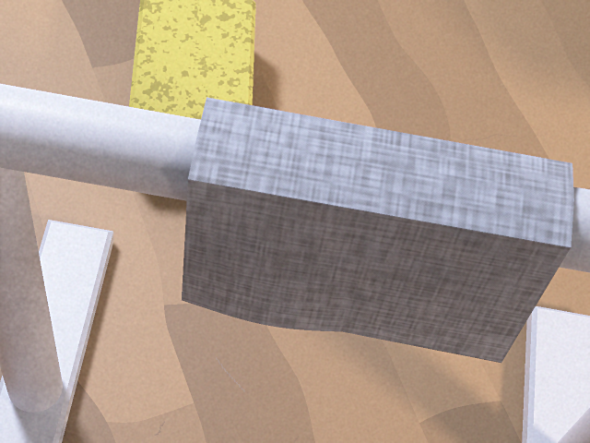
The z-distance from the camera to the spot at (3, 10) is 585 mm.
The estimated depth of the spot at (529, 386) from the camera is 500 mm.
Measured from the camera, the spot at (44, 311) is 404 mm away.
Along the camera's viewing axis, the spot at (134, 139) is 298 mm out.
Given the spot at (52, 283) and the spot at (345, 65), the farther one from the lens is the spot at (345, 65).
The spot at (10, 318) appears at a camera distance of 390 mm.
